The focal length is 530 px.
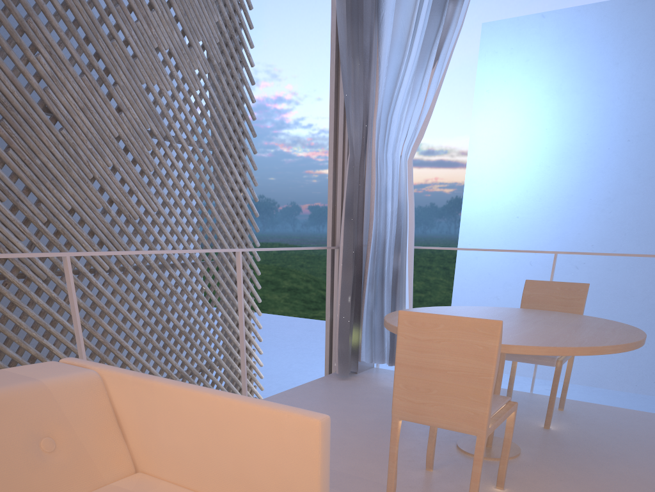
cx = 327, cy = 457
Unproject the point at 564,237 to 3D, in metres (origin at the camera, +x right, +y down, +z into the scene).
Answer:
(3.16, -2.94, 7.01)

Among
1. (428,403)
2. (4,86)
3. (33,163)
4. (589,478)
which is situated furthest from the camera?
(33,163)

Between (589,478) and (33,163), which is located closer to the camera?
(589,478)

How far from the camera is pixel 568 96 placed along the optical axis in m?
6.51

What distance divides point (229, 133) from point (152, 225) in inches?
40.9

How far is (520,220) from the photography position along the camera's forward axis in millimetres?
7231

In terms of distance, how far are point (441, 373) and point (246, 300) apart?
379cm

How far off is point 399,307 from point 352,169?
496 mm

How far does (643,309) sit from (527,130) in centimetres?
278

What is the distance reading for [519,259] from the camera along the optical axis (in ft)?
24.3

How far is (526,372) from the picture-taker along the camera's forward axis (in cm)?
784

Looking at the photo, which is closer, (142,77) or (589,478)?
(589,478)

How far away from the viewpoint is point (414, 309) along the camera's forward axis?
149cm

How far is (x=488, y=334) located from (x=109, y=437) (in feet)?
2.08

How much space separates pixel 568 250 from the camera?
23.1ft

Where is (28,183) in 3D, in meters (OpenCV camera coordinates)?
(-1.47, -1.34, 2.58)

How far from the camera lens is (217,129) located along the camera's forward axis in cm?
376

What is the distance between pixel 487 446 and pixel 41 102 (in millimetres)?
2808

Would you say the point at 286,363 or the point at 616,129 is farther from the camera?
the point at 286,363

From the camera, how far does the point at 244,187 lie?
406cm

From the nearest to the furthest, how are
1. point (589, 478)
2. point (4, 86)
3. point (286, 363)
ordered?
point (589, 478) → point (4, 86) → point (286, 363)

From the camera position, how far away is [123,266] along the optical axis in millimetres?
3205

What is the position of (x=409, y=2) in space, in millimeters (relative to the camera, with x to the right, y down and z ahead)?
(253, -1410, 1633)
